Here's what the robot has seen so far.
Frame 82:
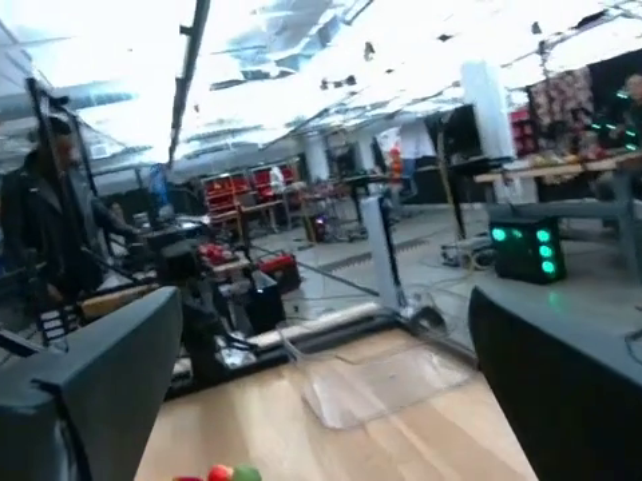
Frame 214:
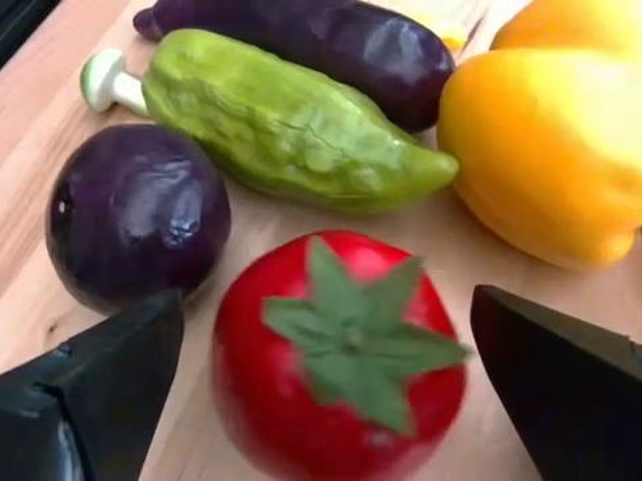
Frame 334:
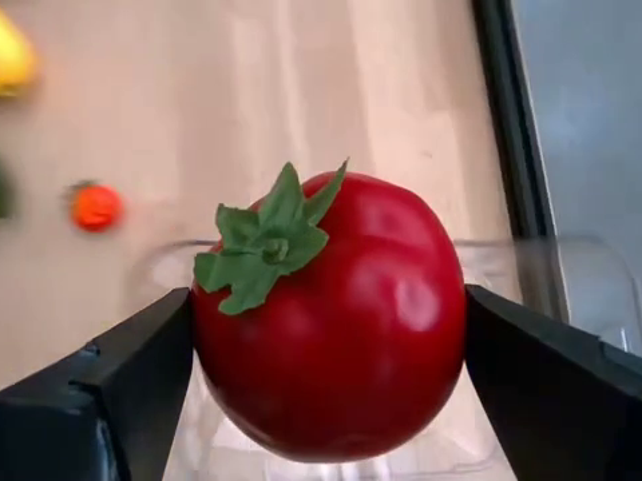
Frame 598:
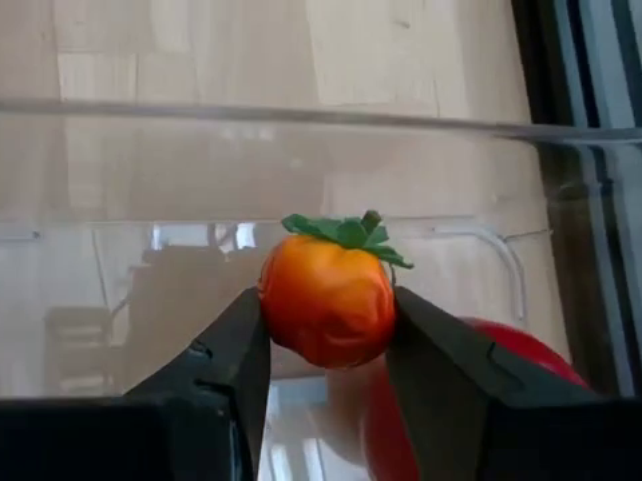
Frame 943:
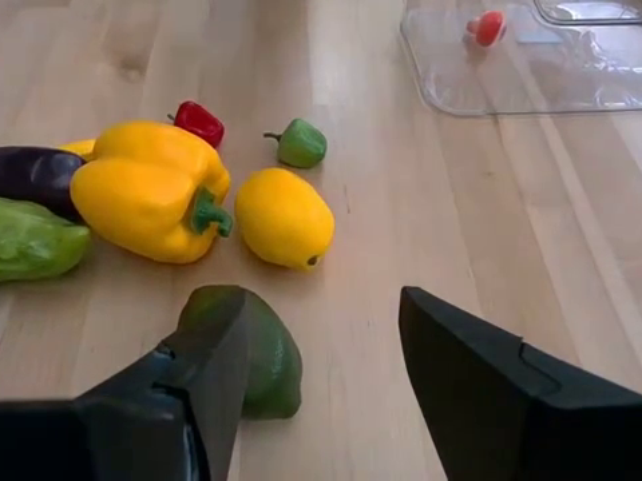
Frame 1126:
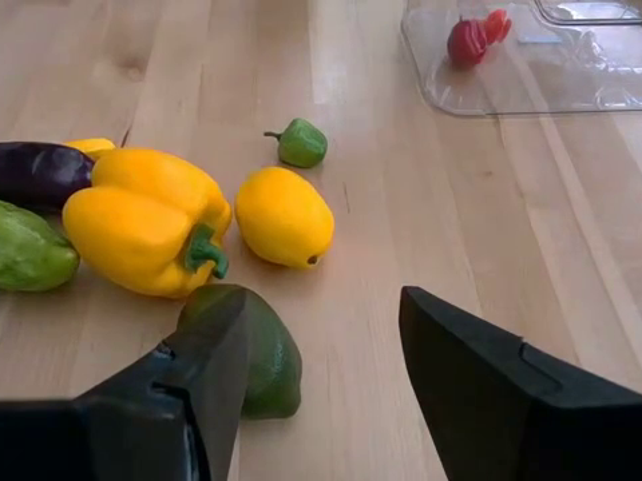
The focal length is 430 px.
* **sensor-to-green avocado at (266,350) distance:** 0.20 meters.
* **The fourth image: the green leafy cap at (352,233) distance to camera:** 0.10 meters.
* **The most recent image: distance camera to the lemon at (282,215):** 0.24 meters.
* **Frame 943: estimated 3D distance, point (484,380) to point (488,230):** 0.24 meters.
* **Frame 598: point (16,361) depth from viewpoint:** 0.13 meters.
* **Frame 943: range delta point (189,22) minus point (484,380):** 0.33 meters.
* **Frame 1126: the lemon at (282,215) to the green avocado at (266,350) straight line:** 0.08 meters.
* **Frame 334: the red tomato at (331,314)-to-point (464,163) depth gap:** 0.26 meters.
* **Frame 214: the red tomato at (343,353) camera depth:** 0.09 meters.
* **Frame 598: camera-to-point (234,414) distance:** 0.07 meters.
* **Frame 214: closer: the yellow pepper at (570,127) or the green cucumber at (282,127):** The yellow pepper.
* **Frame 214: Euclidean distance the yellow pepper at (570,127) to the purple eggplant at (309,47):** 0.10 meters.
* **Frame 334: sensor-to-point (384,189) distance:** 0.09 meters.
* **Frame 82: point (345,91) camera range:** 5.35 meters.
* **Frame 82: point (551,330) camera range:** 0.08 meters.
